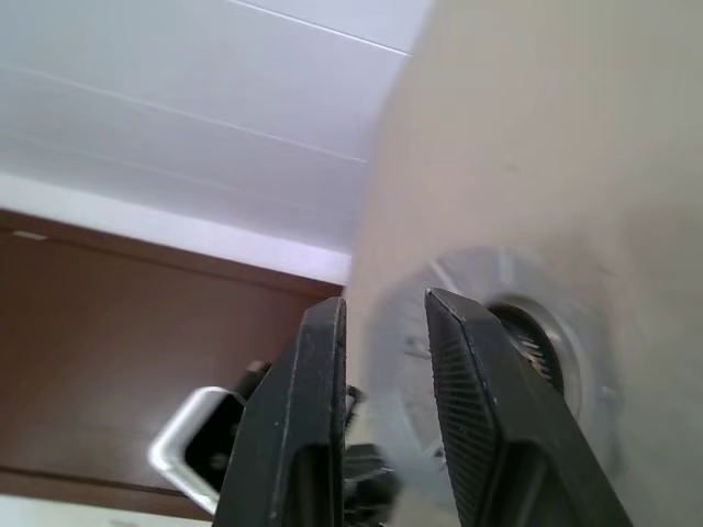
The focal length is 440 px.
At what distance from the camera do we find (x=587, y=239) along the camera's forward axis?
14.5 cm

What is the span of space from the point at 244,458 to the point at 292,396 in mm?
11

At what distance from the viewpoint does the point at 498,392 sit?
6.5cm

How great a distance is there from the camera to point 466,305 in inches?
3.41

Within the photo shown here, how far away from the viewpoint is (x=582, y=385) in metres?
0.11

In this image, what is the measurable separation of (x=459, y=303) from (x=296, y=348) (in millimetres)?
35

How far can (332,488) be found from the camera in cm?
6.3

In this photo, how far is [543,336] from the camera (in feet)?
0.36

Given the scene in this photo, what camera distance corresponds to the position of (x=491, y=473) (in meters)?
0.06

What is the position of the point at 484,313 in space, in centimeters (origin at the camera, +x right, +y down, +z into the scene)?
(2.7, 0.9, 8.3)

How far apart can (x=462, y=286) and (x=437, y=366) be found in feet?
0.15

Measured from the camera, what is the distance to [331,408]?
6.4 cm

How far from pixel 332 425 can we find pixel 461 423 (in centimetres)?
2.4

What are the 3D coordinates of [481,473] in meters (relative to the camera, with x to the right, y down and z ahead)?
(0.021, 0.031, 0.065)

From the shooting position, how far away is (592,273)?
13.7cm

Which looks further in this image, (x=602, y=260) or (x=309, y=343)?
(x=602, y=260)

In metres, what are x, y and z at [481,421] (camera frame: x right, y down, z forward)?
(0.021, 0.023, 0.065)

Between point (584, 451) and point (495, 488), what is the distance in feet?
0.04
